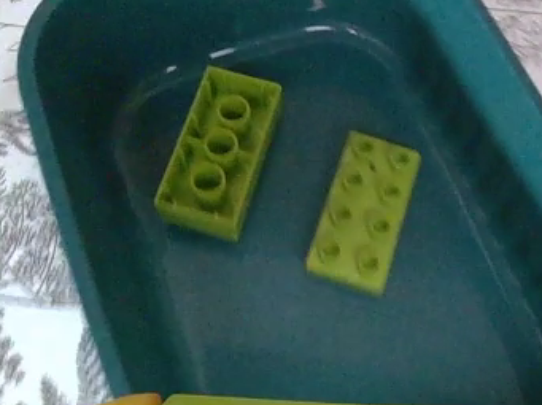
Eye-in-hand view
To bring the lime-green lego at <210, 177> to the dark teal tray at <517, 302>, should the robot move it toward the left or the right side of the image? right
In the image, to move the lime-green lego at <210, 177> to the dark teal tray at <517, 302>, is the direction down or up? down
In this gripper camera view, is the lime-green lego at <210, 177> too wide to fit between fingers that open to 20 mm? yep
